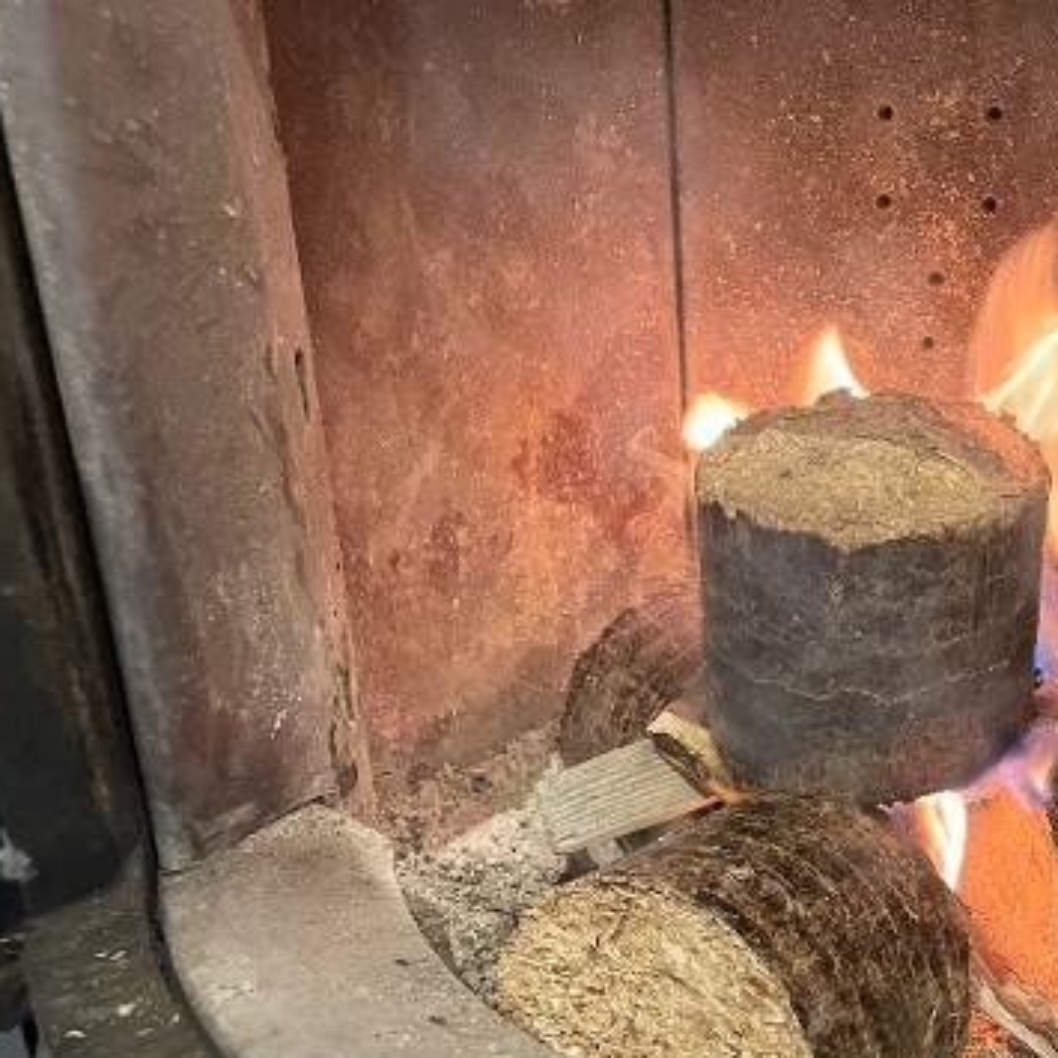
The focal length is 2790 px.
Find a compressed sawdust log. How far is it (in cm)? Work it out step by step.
Location: (755, 973)
Edge pixels: (505, 955), (964, 979)
Apparent size = √((964 - 505)² + (979 - 955)²) = 460 px
Physical size ≈ 11.5 cm
Distance from the camera = focal length · physical size / apparent size = 2790 · 11.5 / 460 = 69.8 cm
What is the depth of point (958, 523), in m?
0.728
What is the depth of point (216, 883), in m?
0.689
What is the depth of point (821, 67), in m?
0.826
